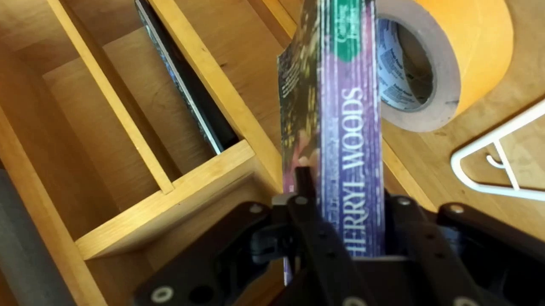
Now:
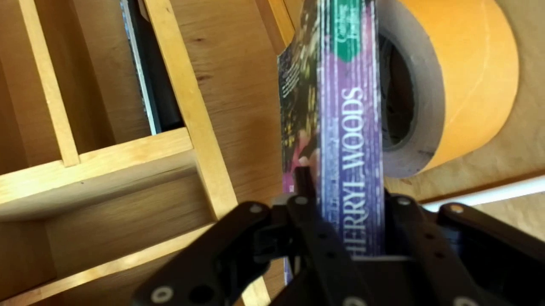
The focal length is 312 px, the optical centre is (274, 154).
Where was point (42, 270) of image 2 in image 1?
hidden
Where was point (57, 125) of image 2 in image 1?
[149, 164]
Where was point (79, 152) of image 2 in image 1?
[171, 180]
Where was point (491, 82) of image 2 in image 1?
[488, 31]
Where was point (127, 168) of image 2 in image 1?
[210, 183]
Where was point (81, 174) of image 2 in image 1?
[178, 197]
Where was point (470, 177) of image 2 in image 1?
[495, 112]
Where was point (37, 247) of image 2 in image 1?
[146, 271]
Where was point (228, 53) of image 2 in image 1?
[250, 69]
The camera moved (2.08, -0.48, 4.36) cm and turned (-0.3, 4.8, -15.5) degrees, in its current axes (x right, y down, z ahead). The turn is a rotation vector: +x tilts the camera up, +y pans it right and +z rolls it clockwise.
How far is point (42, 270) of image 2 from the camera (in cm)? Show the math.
Match in image 1: hidden, so can't triangulate
Depth ≈ 29.0 cm
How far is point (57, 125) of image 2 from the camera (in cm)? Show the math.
Match in image 1: (149, 164)
Lens distortion: small
Corrected for the turn = (149, 164) rotated by (0.3, -4.8, 15.5) degrees = (120, 124)
Shift in x = 120 - 57 = 63 px
Pixels from centre = 120 - 274 = -154 px
Depth = (focal length × move right - pixels from centre × move ahead) / shift = (312 × 2.08 - (-154) × 4.36) / 63 = (648.96 - (-671.44)) / 63 = 1320.4 / 63 = 21.0 cm
